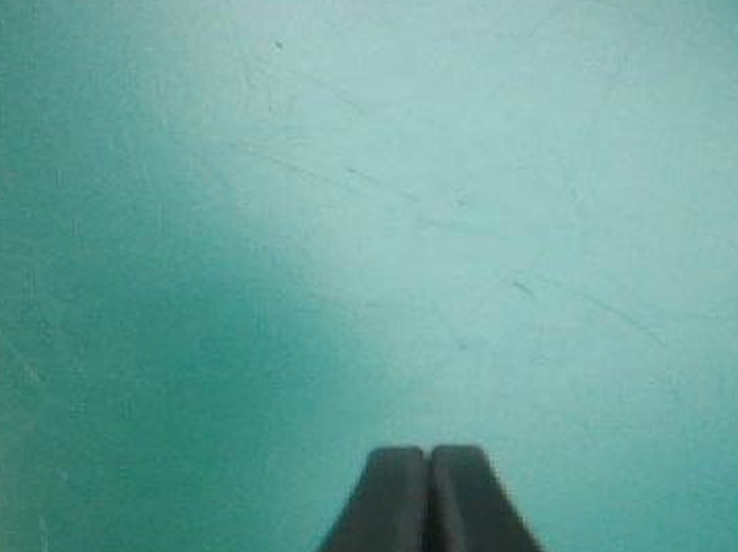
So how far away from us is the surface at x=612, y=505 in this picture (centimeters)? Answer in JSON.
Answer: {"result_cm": 30.1}
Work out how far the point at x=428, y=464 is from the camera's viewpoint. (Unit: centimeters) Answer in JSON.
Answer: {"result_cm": 11.0}
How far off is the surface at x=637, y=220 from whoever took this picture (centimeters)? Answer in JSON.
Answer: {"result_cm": 30.0}
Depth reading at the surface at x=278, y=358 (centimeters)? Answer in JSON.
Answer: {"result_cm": 29.1}
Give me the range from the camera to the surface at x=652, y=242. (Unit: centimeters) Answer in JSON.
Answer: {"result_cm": 30.1}
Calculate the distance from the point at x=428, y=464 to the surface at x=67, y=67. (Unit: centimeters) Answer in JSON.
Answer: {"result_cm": 21.1}
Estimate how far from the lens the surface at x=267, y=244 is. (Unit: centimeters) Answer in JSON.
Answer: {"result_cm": 29.1}
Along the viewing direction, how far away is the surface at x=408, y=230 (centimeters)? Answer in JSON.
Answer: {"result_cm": 29.4}
